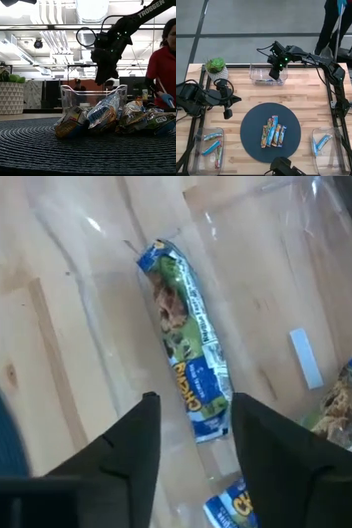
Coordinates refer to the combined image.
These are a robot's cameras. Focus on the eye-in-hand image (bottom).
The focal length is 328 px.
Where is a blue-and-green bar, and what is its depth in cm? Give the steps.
Location: (184, 361)
Edges: (156, 239), (223, 436)
Size in pixels = sqrt((223 - 156)**2 + (436 - 239)**2) = 208 px
Physical size ~ 13.9 cm
Distance = focal length * physical size / size in pixels = 328 * 13.9 / 208 = 21.9 cm
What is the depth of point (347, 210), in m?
0.21
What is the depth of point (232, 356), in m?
0.22
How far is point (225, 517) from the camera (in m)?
0.19
